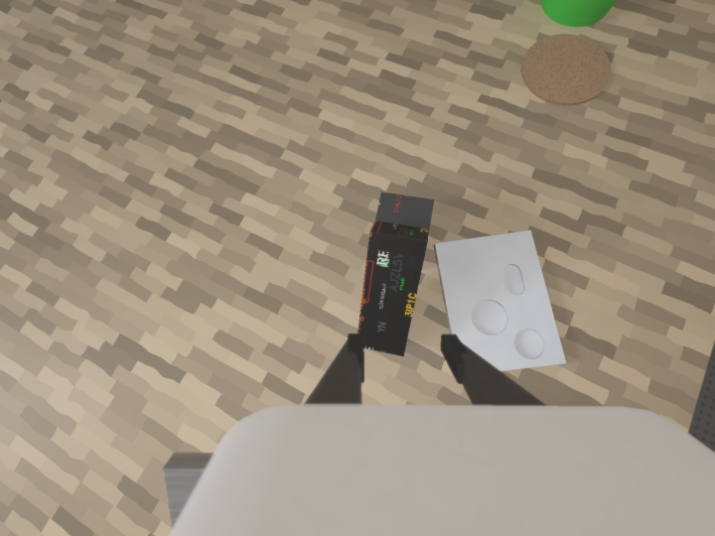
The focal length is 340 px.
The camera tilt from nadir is 15 degrees.
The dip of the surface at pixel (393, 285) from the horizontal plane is 40 degrees.
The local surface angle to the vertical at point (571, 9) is 6 degrees.
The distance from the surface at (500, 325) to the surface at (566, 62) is 325 mm.
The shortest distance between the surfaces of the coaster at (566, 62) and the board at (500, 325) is 164 mm.
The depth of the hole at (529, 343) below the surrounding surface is 5 mm.
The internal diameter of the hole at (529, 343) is 28 mm.
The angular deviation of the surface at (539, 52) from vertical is 90 degrees.
